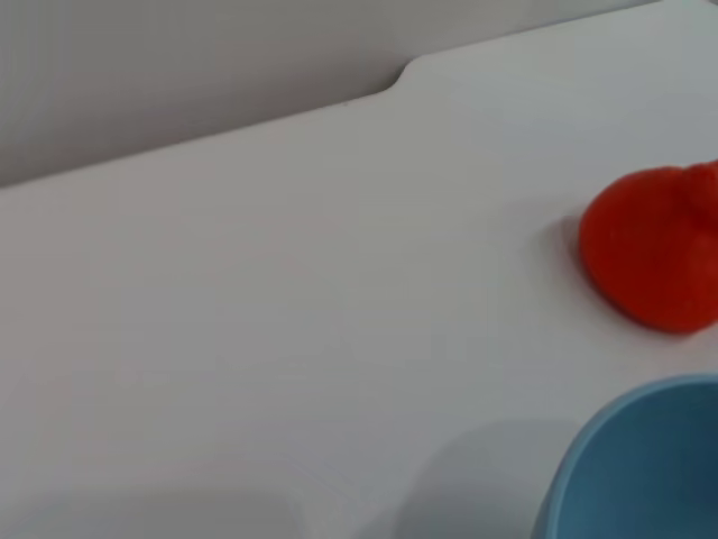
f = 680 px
Is it the case that the orange-red pointed fruit at x=655, y=261 is closer to the camera than the spot at pixel x=562, y=46?
Answer:
yes
Is it the case that the spot at pixel x=147, y=55 is closer to the camera than the spot at pixel x=568, y=219?
Answer:
yes
Is it the case that the spot at pixel x=217, y=458 is closer to the camera than the spot at pixel x=376, y=221?
Answer:
yes
